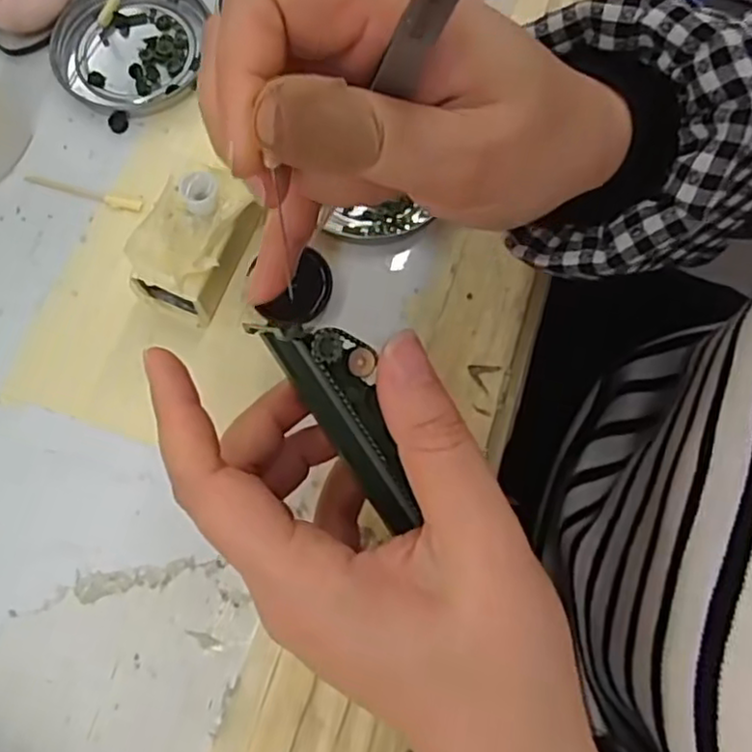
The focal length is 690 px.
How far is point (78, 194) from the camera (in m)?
0.32
